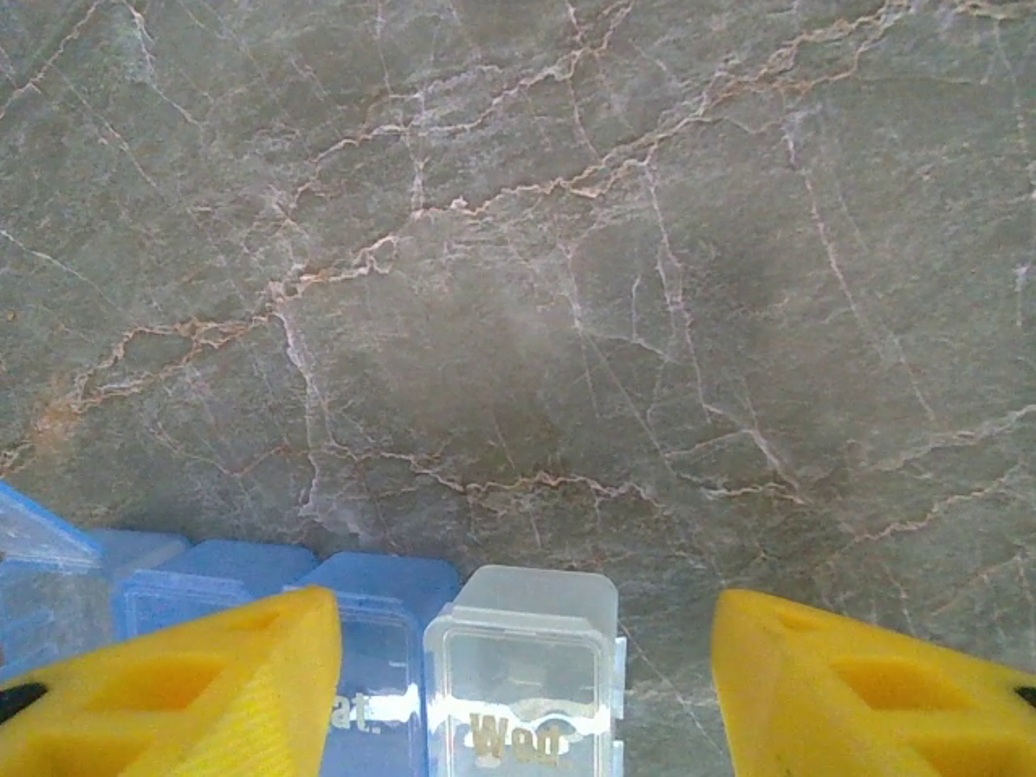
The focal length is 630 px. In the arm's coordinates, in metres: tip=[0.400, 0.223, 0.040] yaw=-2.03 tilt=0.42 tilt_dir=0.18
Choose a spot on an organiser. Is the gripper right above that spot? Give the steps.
Organiser: at (526, 651)
Where the gripper would land: (527, 621)
Error right in the picture ≈ 0.000 m
Error up in the picture ≈ -0.003 m
Picture right, in the arm's axes = (cos(yaw), sin(yaw)) = (cos(-2.03), sin(-2.03)) = (-0.443, -0.896)
Picture up, in the arm's axes = (-sin(yaw), cos(yaw)) = (0.896, -0.443)
Move = error right * picture right + error up * picture up = 0.000 * (-0.443, -0.896) + (-0.003) * (0.896, -0.443) = (-0.003, 0.001) m
Goal = tip + move = (0.400, 0.223) + (-0.003, 0.001) = (0.397, 0.224) m
Distance to move = sqrt((-0.003)^2 + 0.001^2) = 0.003 m
Lined up (within 0.02 m)? 0.003 < 0.02, so yes
